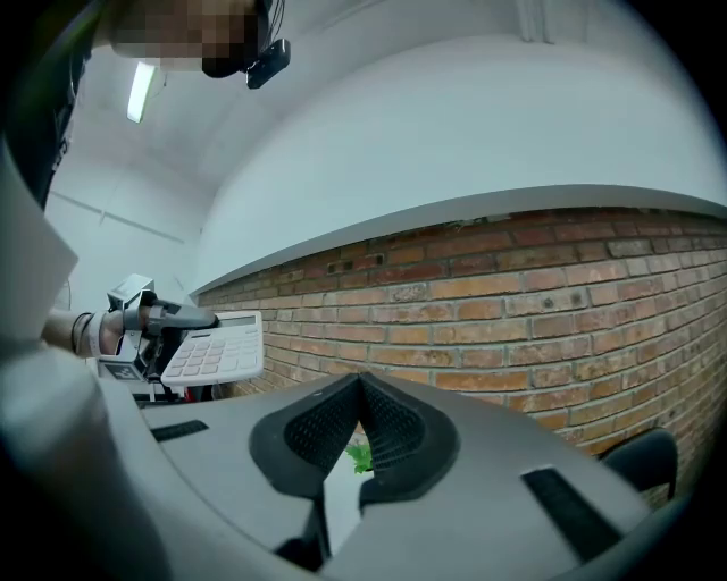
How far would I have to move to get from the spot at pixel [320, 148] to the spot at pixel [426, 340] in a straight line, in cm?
I'd say 91.0 cm.

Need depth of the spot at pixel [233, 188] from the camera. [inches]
Its depth is about 55.7 in.

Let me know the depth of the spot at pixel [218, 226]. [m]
Around 1.342 m.

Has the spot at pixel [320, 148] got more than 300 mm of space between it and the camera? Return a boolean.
true

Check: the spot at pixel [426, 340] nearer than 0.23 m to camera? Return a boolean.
false

